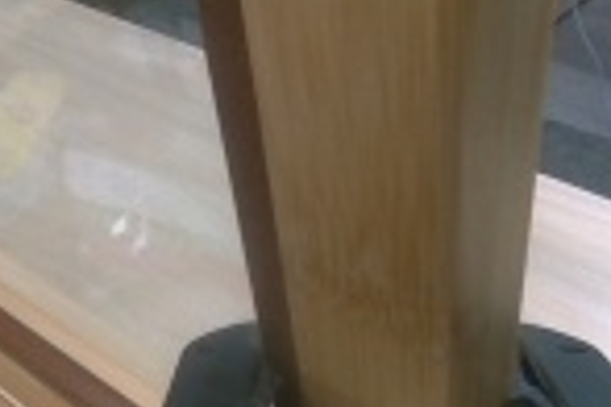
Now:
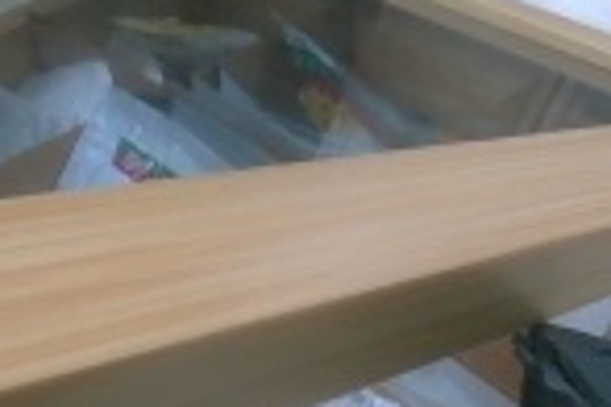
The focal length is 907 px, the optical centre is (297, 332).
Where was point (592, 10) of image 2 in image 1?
hidden
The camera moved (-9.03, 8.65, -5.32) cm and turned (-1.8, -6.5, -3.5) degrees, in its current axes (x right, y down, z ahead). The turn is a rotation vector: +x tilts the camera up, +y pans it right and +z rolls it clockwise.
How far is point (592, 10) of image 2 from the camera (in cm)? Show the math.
Match in image 1: hidden, so can't triangulate
Depth ≈ 40.9 cm
